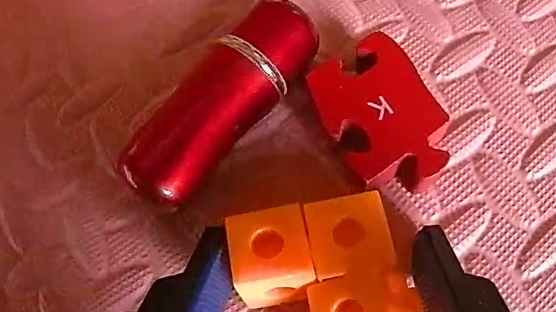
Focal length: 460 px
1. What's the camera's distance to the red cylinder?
4.9 in
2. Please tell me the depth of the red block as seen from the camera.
5.0 in
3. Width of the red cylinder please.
0.9 in
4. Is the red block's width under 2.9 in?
Yes
